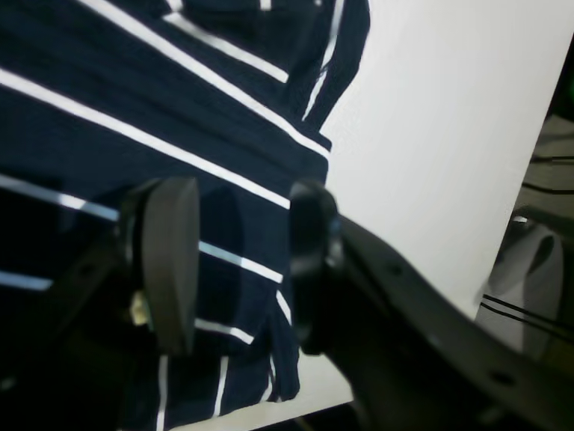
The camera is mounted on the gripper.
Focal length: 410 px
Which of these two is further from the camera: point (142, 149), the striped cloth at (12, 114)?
point (142, 149)
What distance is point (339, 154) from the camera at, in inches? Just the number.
8.3
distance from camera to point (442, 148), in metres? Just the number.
0.258
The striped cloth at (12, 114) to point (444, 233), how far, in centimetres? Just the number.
25.4
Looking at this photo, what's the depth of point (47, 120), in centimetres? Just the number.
13.0
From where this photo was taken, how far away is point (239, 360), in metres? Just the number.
0.205
